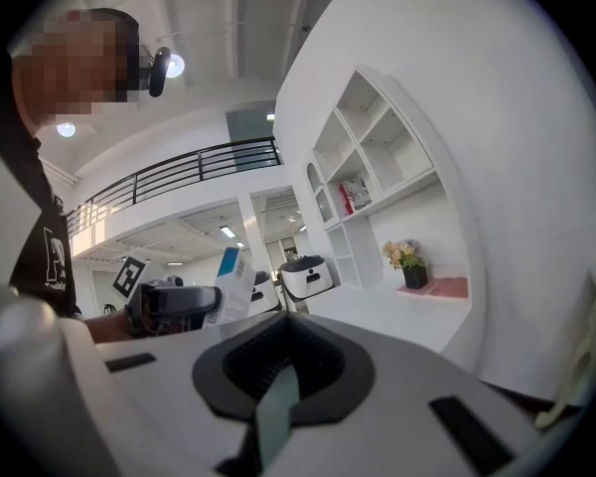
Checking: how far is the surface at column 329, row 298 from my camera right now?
107 cm
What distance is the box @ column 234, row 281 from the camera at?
17 cm
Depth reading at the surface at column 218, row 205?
245 cm
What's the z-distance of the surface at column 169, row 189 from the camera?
227 cm
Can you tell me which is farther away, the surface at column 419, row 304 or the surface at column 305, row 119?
the surface at column 305, row 119
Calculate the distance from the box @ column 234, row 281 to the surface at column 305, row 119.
197 cm
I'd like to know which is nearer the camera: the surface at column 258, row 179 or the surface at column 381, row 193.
the surface at column 381, row 193
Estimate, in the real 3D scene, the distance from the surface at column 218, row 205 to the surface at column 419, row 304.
288 cm
